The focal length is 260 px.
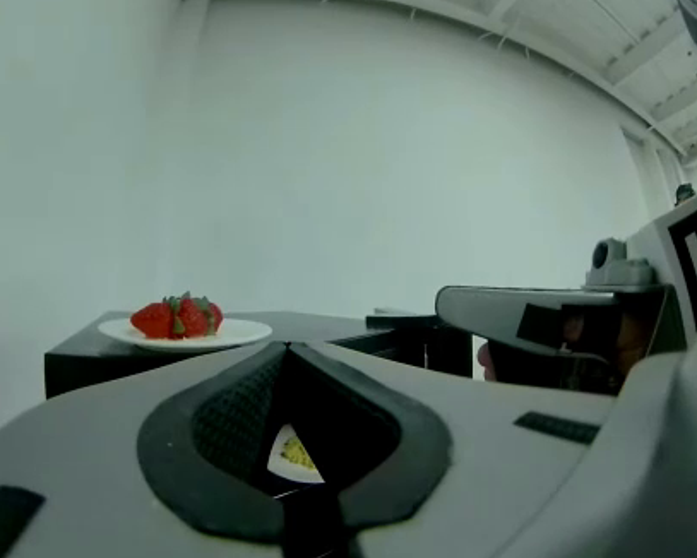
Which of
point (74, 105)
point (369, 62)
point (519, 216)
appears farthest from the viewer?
point (519, 216)

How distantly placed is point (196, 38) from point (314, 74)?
0.642 metres

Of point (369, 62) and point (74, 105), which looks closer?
point (74, 105)

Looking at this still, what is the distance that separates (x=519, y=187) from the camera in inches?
53.47

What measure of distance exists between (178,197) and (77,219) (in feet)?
1.318

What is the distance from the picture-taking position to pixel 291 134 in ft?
3.124

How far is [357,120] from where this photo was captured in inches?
41.31

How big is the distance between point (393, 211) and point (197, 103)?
3.225 feet

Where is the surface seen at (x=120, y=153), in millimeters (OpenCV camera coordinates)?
(-760, -396, 586)

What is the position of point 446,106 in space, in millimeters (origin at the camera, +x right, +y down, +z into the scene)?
(580, -894, 1220)

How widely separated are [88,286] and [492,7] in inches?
101.07

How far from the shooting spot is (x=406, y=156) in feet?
3.681

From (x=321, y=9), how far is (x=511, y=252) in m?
1.738

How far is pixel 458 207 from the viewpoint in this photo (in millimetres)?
1203

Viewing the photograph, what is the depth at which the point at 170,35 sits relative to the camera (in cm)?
70.3

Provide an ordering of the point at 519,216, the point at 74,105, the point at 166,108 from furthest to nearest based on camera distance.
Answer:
1. the point at 519,216
2. the point at 166,108
3. the point at 74,105

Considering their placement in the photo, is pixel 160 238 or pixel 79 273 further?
pixel 160 238

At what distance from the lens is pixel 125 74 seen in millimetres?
498

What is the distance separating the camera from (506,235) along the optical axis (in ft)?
4.262

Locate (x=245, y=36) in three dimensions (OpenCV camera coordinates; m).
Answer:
(-0.468, -1.219, 0.875)

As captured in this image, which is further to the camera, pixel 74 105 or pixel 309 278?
pixel 309 278

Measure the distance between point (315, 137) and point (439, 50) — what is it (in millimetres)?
1136

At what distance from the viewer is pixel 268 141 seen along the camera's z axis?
91.8cm
